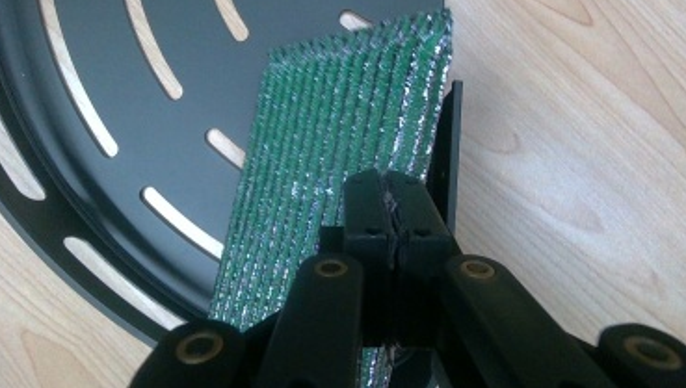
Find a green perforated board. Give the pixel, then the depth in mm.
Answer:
(346, 140), 134 mm

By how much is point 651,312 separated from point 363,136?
0.512 ft

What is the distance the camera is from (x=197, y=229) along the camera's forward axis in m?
0.184

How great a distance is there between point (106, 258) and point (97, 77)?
0.085 m

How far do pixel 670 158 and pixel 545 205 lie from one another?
0.191 ft

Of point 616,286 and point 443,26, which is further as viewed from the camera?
point 616,286

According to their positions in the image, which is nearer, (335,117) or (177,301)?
(335,117)

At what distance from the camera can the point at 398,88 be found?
119 millimetres

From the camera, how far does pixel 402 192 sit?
98 mm

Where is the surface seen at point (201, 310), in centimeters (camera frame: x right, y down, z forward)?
(-6.4, 5.3, 18.3)

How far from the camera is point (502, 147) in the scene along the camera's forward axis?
0.181 meters

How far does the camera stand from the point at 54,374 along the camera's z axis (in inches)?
7.32

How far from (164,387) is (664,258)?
0.208m

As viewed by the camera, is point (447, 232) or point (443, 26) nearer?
point (447, 232)

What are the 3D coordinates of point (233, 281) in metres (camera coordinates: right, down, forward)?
(-0.046, 0.036, 0.168)

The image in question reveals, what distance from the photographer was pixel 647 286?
0.587ft

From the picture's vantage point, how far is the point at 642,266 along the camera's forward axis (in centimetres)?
17.9

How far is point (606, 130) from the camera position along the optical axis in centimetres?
18.0
